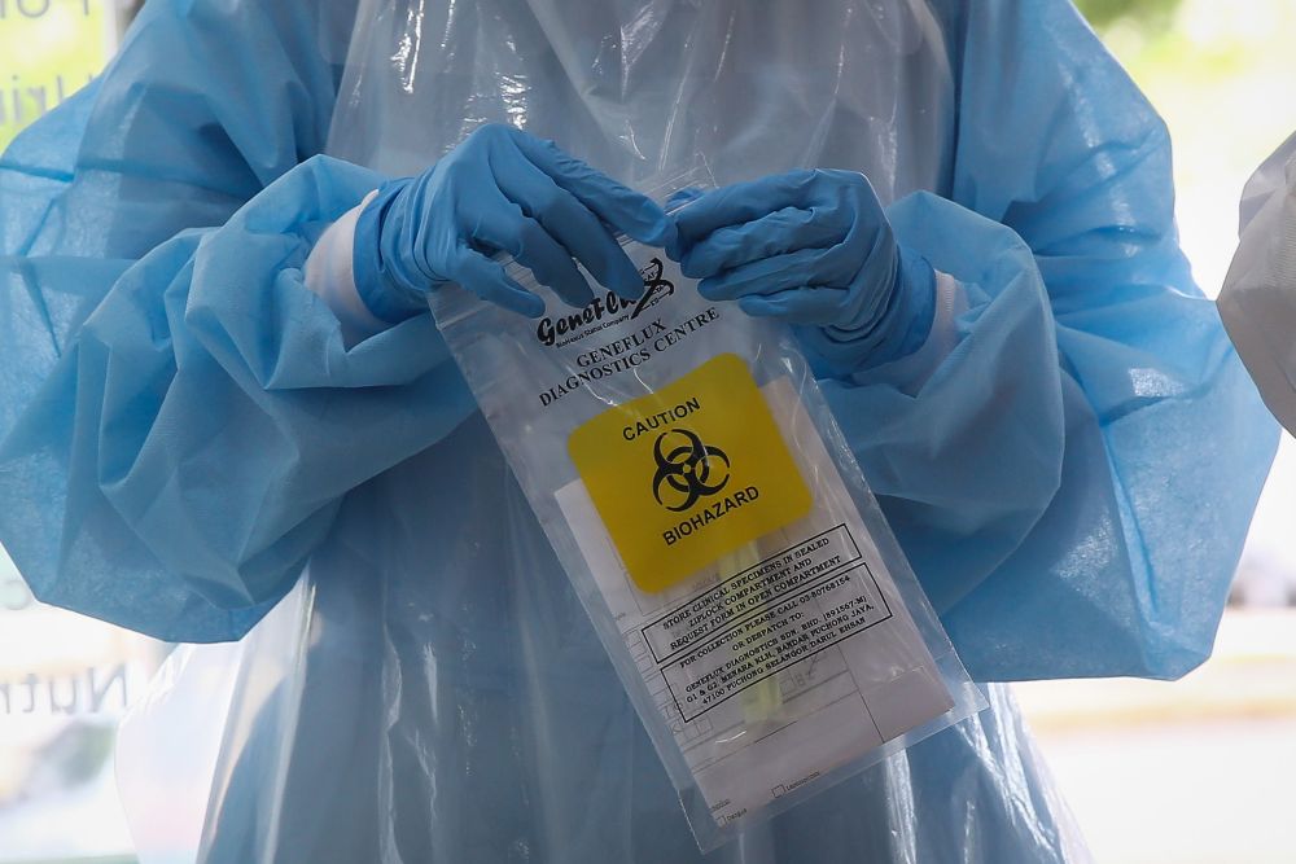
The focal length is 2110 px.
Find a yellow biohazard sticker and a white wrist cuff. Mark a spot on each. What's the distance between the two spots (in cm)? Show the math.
Yellow biohazard sticker: at (690, 473), depth ~ 109.0 cm
White wrist cuff: at (342, 277), depth ~ 117.2 cm
Gap across the image ~ 21.9 cm
Depth gap = 117.2 - 109.0 = 8.2 cm
Distance = sqrt(gap across the image**2 + depth gap**2) = sqrt(21.9**2 + 8.2**2) = 23.4 cm
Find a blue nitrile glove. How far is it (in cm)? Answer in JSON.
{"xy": [500, 220], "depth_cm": 108.7}
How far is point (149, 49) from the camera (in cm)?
127.1
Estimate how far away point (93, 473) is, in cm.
121.4
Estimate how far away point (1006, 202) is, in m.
1.329
